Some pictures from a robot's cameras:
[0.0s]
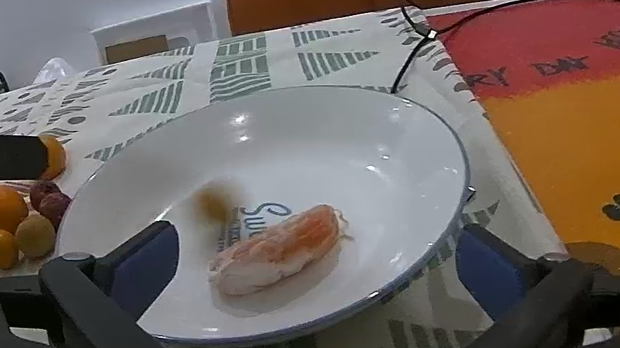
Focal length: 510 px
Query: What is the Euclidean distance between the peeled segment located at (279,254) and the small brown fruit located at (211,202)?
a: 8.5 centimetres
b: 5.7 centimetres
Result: a
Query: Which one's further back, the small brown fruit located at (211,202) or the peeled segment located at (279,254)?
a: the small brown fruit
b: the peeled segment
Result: a
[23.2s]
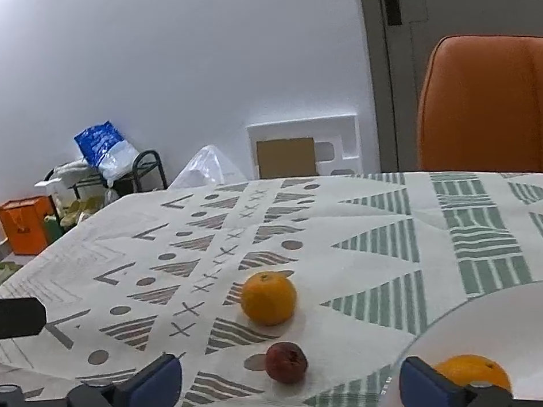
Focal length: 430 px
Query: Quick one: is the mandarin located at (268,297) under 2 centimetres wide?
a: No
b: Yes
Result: a
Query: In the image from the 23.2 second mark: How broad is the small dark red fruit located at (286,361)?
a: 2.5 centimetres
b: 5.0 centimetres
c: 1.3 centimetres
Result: a
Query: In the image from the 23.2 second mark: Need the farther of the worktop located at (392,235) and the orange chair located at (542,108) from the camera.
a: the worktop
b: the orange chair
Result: b
